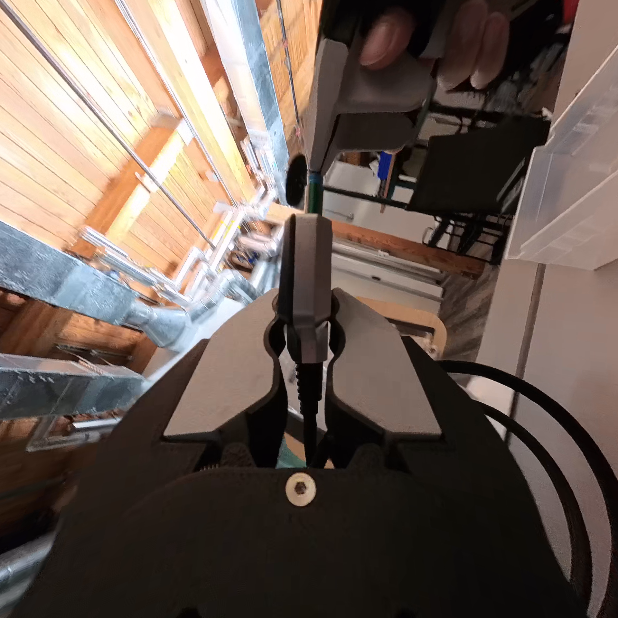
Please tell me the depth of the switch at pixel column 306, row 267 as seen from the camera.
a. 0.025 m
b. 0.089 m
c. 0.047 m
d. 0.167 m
b. 0.089 m
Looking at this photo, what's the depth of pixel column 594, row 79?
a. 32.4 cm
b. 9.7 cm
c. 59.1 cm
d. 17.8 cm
a. 32.4 cm
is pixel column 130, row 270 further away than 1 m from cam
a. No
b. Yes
b. Yes
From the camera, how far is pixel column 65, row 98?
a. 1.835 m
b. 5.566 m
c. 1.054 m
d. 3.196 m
a. 1.835 m
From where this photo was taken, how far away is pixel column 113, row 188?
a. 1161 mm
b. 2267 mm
b. 2267 mm
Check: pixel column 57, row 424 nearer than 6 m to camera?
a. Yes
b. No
a. Yes
